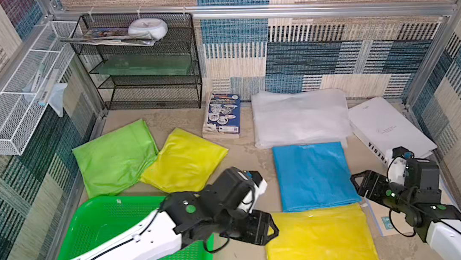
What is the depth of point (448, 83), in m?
1.041
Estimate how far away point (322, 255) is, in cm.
85.2
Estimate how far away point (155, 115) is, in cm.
120.3
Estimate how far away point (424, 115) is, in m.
1.181
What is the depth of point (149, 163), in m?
1.003
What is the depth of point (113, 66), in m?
0.988
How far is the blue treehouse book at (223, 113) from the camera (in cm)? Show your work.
Actual span ≈ 12.3 cm
Edges: (206, 113), (240, 113)
Span in the image = 240 - 206 = 34 px
Focal length ≈ 320 px
Distance from the camera = focal length · actual span / span in the image = 320 · 12.3 / 34 = 115.8 cm
